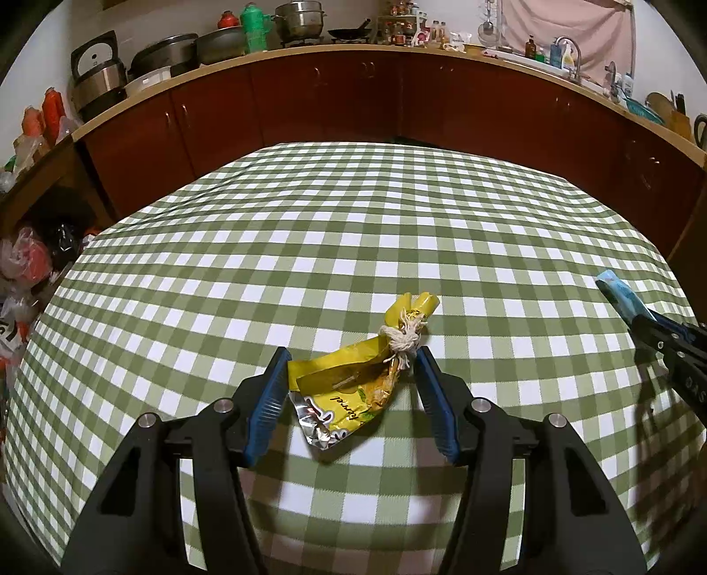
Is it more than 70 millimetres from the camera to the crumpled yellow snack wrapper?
yes
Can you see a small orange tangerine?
no
